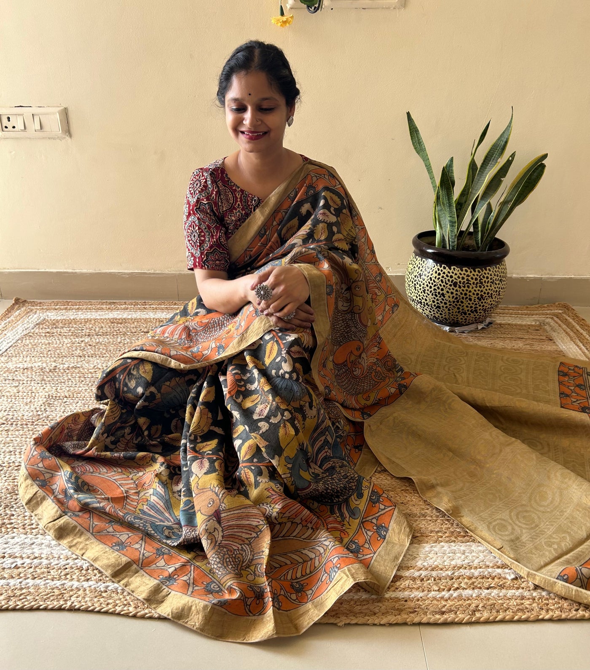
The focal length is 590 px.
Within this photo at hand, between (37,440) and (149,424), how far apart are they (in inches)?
9.8

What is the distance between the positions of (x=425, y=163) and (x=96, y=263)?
4.55ft

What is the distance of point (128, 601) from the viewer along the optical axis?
1.04m

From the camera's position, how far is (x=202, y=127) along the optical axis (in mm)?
2213

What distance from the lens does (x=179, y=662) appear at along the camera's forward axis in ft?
3.10

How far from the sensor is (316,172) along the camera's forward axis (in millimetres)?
1533

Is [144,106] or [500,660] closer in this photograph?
[500,660]

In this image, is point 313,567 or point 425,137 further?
point 425,137

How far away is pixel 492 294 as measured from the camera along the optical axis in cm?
208

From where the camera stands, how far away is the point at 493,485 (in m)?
1.26

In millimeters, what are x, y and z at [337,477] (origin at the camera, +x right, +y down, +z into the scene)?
(90, 300, 1235)

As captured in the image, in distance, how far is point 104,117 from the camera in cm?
221

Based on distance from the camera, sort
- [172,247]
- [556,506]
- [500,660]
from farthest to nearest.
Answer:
[172,247] > [556,506] > [500,660]

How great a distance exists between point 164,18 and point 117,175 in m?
0.59

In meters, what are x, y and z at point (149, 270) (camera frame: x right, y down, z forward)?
(-0.61, -0.27, 2.46)

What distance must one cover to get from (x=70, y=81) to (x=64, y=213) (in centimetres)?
50

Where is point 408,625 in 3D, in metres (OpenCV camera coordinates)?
(0.20, 0.50, 1.01)

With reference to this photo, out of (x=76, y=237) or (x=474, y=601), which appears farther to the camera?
(x=76, y=237)

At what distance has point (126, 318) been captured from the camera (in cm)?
230

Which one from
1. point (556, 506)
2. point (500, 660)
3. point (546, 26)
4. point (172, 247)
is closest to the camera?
point (500, 660)

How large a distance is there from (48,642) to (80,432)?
1.73 ft

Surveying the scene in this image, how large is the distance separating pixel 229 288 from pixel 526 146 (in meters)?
1.40

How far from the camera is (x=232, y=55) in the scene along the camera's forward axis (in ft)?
4.51
